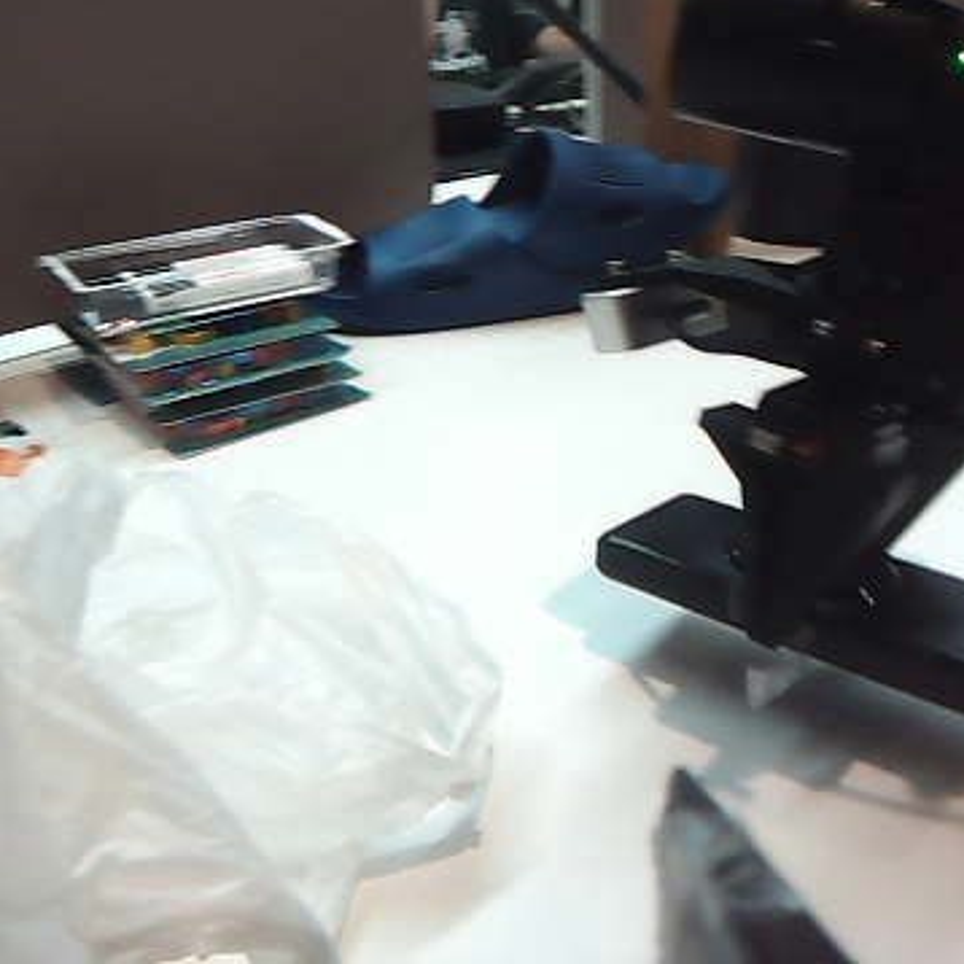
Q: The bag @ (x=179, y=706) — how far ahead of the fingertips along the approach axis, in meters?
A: Approx. 0.210 m
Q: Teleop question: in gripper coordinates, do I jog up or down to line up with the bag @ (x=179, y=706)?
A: Down
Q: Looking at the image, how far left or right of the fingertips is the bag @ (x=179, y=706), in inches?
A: Left 2.5 in
